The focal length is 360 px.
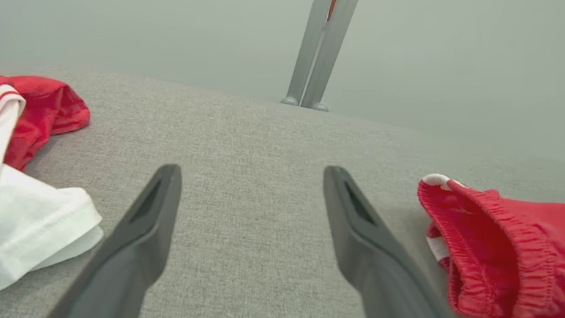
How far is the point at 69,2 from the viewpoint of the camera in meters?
0.624

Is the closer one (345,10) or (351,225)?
(351,225)

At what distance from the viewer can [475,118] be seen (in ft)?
2.702

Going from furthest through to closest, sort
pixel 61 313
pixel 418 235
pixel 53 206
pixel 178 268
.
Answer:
pixel 418 235
pixel 178 268
pixel 53 206
pixel 61 313

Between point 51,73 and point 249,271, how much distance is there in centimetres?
32.1

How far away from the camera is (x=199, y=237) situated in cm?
22.7

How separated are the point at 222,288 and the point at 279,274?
3.8cm

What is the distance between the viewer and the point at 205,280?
205 mm

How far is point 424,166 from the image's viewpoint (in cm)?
38.2

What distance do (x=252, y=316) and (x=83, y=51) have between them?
689mm

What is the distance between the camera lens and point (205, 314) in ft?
0.624

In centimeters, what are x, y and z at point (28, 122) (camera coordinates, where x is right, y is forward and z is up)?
(-18.7, 24.1, 2.7)

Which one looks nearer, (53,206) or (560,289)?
(53,206)

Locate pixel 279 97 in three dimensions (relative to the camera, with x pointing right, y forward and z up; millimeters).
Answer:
(-9, 772, 132)

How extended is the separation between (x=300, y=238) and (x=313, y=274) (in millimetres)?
28

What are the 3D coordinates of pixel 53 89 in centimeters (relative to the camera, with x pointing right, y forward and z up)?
(-17.1, 24.8, 5.3)

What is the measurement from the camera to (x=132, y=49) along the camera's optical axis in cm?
68.5

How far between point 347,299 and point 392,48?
611 millimetres

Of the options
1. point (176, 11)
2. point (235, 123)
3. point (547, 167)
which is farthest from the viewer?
point (176, 11)

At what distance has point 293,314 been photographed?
0.671 ft

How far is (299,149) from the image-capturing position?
0.345 meters

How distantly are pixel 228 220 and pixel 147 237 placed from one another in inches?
6.73

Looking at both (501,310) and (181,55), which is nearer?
(501,310)
